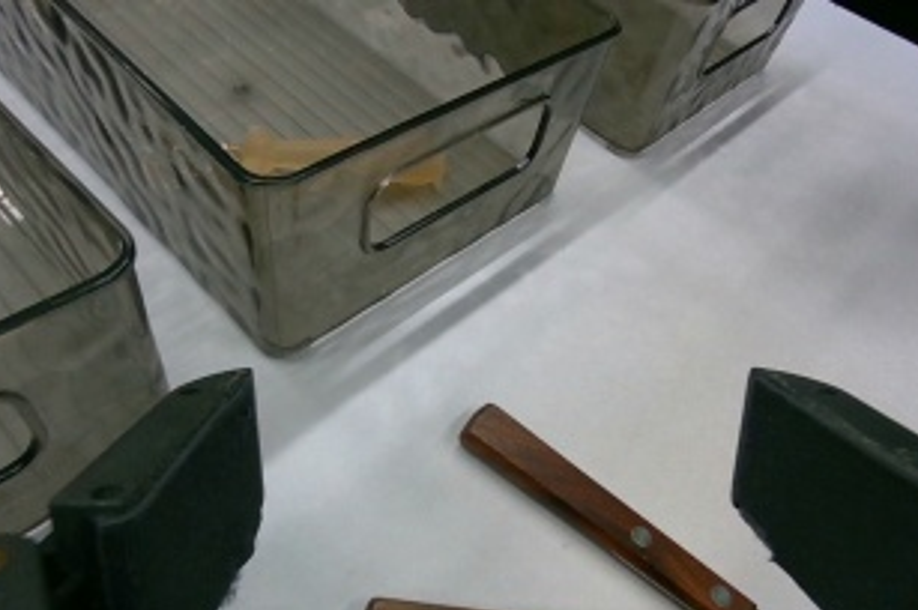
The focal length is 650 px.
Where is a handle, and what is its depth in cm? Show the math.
Pixel: (497, 441)
Edges: (595, 543), (623, 504)
Size in the image = √((623 − 595)² + (543 − 504)²) = 48 px
Actual size ≈ 1.4 cm
Distance = focal length × actual size ÷ size in the image = 650 × 1.4 ÷ 48 = 19.0 cm
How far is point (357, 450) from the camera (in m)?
0.20
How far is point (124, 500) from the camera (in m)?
0.06
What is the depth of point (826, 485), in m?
0.08
